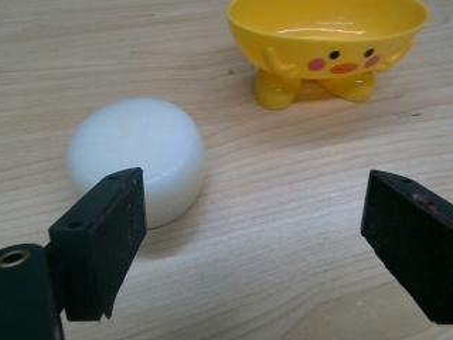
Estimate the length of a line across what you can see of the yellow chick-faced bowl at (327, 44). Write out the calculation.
Physical size: about 9.8 cm
Opposite edges: (245, 55), (404, 55)
Size in the image = 404 - 245 = 159 px
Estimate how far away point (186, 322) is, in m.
0.132
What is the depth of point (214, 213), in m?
0.164
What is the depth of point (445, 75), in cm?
24.5
